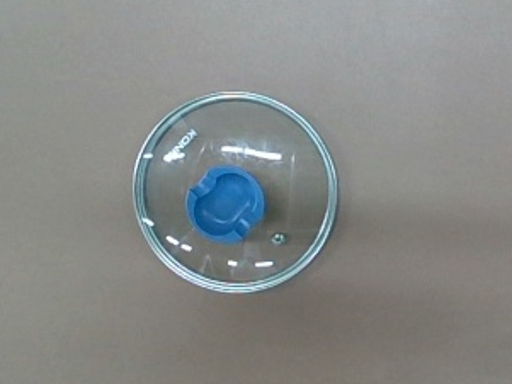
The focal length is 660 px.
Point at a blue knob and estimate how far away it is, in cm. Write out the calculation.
Pixel: (227, 203)
Opposite edges: (199, 231), (253, 177)
Size in pixels = √((253 - 199)² + (231 - 177)²) = 76 px
Actual size ≈ 6.0 cm
Distance = focal length × actual size / size in pixels = 660 × 6.0 / 76 = 52.1 cm
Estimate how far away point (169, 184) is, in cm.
55.8
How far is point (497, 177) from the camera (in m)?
0.553
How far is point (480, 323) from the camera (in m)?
0.570
